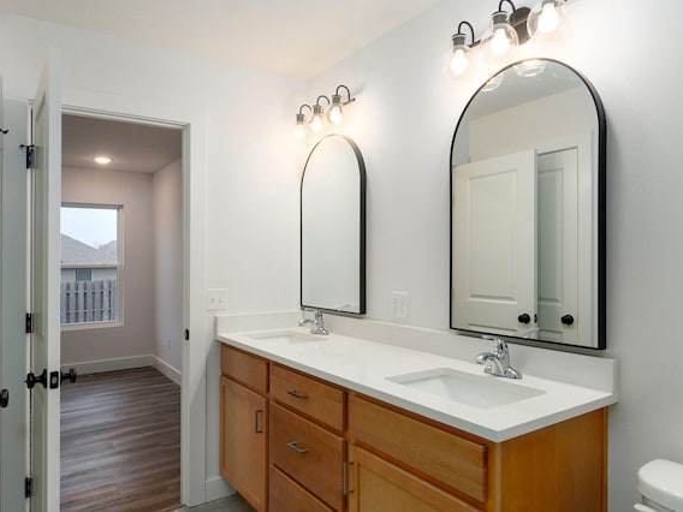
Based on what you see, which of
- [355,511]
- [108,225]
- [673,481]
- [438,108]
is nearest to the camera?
[673,481]

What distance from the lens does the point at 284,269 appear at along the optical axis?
2894mm

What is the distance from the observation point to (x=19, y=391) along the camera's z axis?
214 cm

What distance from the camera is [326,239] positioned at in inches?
108

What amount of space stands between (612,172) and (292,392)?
1.42 m

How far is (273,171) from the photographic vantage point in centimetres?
286

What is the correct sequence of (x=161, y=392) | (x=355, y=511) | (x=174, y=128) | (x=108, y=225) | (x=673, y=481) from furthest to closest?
(x=108, y=225) → (x=161, y=392) → (x=174, y=128) → (x=355, y=511) → (x=673, y=481)

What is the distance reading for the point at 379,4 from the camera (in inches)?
82.0

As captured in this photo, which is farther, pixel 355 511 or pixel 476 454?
pixel 355 511

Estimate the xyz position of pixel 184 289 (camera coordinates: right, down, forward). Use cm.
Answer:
(-86, 18, 260)

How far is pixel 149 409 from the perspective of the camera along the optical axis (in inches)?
166

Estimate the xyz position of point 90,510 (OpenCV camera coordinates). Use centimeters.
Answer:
(-133, 135, 251)

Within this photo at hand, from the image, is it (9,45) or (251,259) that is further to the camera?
(251,259)

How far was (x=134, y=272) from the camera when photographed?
5779 mm

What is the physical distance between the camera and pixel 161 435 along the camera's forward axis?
11.9ft

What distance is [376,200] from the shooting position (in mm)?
2427

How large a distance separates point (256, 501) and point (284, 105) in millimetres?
2194

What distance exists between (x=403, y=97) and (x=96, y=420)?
3558mm

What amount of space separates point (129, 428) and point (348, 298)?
2.37m

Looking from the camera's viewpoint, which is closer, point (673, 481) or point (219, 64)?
point (673, 481)

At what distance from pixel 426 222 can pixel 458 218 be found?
220 mm

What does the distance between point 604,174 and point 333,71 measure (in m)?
1.73

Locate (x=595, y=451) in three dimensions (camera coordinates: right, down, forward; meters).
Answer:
(0.78, 0.60, 1.45)
